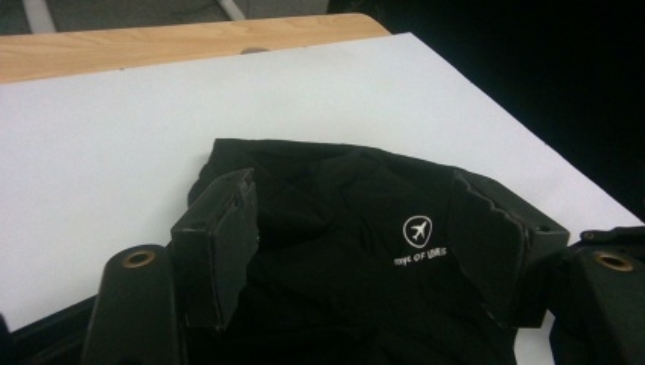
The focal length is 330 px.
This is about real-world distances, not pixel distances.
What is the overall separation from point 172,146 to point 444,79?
0.351m

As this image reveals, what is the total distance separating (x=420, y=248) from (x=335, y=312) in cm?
8.3

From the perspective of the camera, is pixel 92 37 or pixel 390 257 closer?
pixel 390 257

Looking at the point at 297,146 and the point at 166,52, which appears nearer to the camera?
the point at 297,146

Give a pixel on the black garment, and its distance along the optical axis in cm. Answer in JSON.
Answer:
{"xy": [358, 251], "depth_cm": 22.8}

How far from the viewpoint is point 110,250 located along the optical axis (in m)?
0.195

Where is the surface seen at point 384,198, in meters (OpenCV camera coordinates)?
(0.048, 0.012, 0.256)

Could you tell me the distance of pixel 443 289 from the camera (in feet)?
0.749

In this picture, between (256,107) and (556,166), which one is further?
(556,166)

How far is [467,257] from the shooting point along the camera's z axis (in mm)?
89

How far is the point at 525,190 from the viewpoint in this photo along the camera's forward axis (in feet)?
1.113

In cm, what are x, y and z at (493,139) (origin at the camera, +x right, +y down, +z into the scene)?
(19.9, -5.1, 38.2)

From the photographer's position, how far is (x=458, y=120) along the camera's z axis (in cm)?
38.6

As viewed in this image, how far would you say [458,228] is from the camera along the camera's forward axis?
9.3 centimetres

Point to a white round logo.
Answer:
(417, 230)

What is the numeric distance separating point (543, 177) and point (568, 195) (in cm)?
3.0

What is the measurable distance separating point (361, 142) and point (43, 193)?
0.800 feet

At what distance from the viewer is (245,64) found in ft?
1.128

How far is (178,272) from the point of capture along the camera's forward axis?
0.069m
